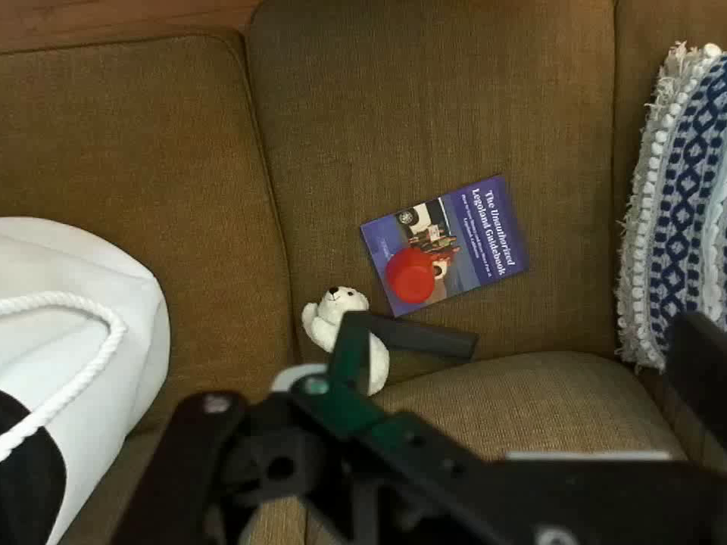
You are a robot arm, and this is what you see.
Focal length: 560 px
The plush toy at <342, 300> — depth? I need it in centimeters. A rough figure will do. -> 81 centimeters
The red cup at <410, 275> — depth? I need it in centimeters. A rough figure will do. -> 82 centimeters
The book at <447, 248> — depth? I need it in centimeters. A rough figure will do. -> 86 centimeters
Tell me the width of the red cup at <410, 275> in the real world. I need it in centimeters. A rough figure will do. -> 8 centimeters
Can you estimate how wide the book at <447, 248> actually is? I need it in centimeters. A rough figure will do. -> 15 centimeters
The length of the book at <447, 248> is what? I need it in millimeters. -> 227 millimeters
